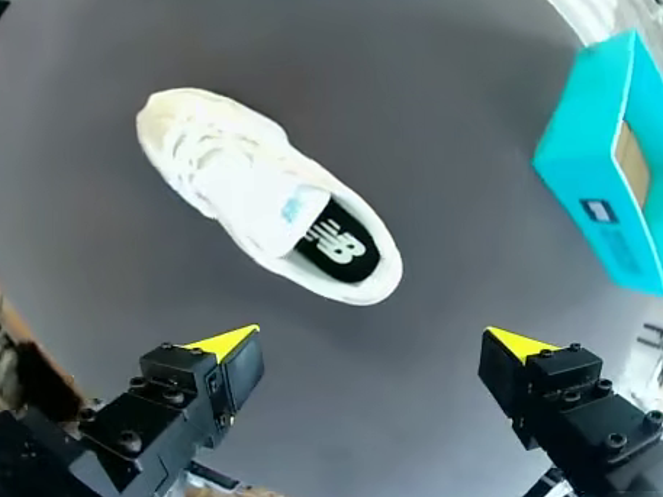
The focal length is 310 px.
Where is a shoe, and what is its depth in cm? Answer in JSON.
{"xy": [225, 155], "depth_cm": 20.9}
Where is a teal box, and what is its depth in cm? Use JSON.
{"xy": [615, 86], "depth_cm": 28.2}
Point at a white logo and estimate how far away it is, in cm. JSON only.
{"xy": [334, 242], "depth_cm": 28.3}
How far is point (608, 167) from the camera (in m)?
0.267
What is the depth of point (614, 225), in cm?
34.0
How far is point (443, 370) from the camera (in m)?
0.376
